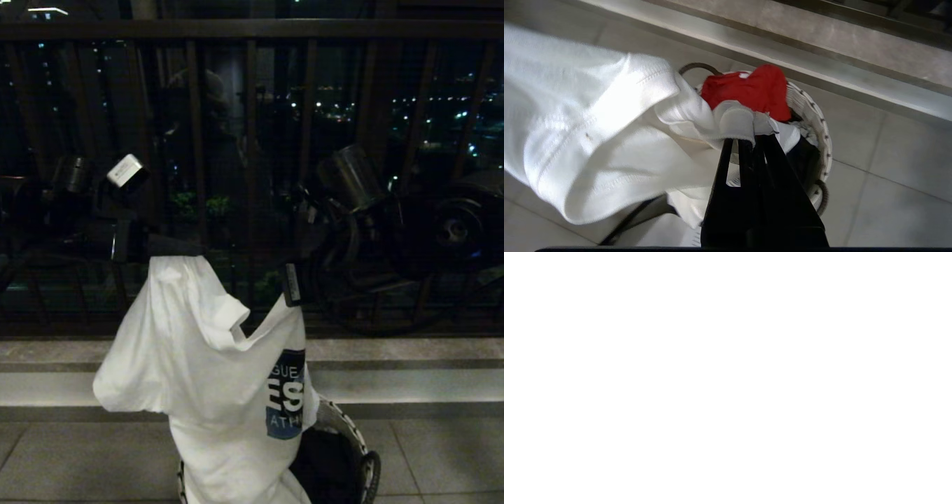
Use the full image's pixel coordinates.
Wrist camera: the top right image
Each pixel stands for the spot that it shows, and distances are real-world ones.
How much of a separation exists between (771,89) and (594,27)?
950 millimetres

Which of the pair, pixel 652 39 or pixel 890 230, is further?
pixel 652 39

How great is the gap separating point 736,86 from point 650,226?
1.382ft

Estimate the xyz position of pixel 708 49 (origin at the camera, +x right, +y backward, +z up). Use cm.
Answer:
(-8.5, -91.8, 31.3)

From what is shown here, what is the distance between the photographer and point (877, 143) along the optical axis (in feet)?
2.63

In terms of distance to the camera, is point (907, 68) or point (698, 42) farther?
point (698, 42)

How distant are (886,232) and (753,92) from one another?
2.270ft

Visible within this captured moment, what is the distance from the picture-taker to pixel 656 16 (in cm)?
83.1

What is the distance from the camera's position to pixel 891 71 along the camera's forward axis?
22.84 inches

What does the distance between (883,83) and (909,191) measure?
39.6cm

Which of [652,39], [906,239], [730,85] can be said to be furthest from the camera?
[652,39]

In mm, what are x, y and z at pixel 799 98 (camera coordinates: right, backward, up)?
(167, -538, 68)

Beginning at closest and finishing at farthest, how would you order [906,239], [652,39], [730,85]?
1. [730,85]
2. [906,239]
3. [652,39]

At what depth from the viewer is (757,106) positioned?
488mm

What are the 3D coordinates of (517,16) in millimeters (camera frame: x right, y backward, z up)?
(-1011, -1069, 529)

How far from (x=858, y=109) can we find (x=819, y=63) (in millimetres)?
260

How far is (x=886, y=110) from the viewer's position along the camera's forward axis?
31.86 inches

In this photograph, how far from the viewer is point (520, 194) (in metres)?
0.86

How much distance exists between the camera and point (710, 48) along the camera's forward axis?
89.2 cm

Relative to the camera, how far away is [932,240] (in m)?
0.73

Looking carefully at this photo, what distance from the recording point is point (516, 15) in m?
1.07

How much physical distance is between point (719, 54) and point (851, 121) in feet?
1.86

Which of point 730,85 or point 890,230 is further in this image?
point 890,230
